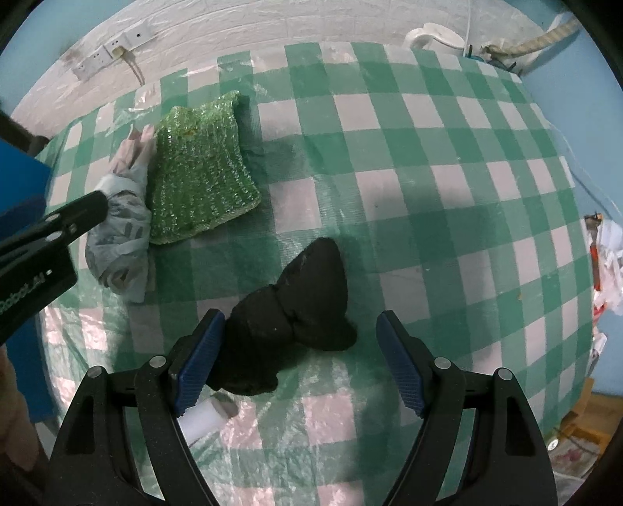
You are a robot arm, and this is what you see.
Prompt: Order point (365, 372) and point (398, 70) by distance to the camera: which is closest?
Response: point (365, 372)

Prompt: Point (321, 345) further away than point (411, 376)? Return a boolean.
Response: true

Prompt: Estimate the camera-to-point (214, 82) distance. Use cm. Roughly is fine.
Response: about 16 centimetres

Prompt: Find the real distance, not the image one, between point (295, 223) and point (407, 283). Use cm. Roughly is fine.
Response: about 8 centimetres

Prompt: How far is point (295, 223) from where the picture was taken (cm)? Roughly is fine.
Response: about 15 centimetres

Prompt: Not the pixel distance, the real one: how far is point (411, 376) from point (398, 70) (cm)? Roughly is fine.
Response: about 22 centimetres

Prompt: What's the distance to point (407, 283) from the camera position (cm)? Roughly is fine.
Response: about 14 centimetres

